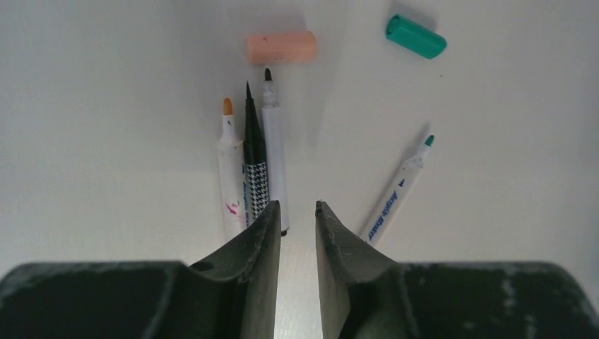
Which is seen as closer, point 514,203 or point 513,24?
point 513,24

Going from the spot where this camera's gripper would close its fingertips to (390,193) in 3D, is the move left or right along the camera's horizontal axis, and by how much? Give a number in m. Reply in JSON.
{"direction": "right", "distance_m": 0.056}

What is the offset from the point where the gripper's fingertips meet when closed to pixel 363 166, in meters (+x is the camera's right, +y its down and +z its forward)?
(0.038, -0.020, 0.026)

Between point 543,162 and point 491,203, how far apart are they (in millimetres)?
50

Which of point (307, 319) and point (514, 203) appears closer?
point (307, 319)

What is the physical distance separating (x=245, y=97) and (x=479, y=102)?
0.465ft

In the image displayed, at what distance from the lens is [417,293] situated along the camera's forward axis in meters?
0.032

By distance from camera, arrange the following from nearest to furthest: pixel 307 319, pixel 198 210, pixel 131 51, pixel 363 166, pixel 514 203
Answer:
pixel 131 51, pixel 198 210, pixel 363 166, pixel 307 319, pixel 514 203

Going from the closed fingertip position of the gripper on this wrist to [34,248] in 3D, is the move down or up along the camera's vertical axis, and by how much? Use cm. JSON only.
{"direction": "down", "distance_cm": 1.8}

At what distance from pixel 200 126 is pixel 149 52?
37 millimetres

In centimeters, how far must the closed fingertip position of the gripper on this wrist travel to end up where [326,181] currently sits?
3.0

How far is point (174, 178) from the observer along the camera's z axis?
5.74 inches

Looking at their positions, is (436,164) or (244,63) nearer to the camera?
(244,63)

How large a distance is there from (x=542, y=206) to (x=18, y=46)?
33.2 centimetres

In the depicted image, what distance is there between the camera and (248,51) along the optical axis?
0.433ft

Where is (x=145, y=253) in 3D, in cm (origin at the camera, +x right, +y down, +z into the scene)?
(-8.0, 4.2, 15.4)

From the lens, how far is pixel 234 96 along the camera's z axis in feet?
0.461

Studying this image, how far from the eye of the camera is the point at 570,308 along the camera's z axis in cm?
3.1

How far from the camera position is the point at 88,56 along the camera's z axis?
4.70 inches

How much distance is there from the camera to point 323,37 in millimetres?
144

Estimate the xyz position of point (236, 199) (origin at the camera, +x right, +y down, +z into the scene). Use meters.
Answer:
(-0.033, 0.015, 0.153)

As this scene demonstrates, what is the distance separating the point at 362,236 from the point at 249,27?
13.5 cm

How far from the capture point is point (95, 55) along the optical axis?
0.120 m

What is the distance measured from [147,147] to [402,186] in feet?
0.459

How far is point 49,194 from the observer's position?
0.132 m

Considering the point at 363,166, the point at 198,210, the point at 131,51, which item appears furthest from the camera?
the point at 363,166

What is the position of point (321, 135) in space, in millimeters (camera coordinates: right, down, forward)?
(11, -19, 161)
